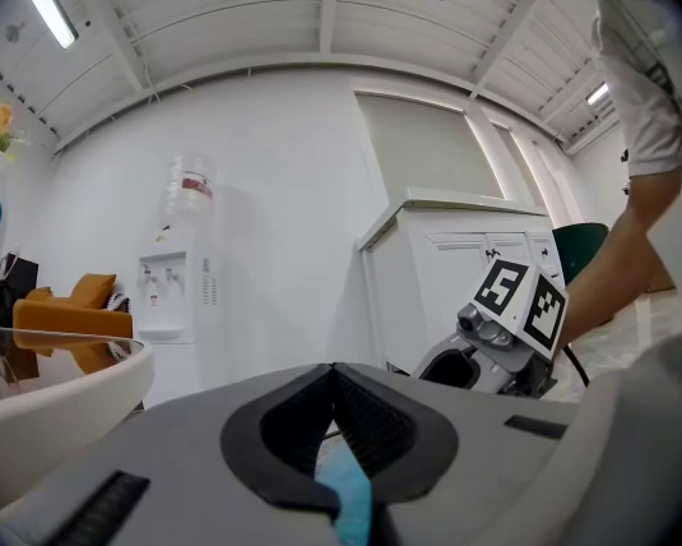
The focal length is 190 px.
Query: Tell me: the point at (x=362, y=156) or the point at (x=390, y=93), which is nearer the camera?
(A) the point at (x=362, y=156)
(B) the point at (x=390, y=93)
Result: A
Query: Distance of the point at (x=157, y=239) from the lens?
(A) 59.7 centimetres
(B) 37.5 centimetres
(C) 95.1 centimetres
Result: A
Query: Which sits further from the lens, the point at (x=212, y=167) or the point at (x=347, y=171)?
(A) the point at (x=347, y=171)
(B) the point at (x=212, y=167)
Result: A
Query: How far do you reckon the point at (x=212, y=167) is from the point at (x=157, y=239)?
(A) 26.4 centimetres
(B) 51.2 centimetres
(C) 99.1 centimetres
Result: B
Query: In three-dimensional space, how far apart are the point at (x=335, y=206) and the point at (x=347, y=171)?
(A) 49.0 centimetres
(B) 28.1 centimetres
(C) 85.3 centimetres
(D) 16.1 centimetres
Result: B
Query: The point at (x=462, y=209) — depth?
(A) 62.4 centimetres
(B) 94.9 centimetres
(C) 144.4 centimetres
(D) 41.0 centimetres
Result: A
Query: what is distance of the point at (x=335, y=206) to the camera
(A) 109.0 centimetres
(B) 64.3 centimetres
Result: A
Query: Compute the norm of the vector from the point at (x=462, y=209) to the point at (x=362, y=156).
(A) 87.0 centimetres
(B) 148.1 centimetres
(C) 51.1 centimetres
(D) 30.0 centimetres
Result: A
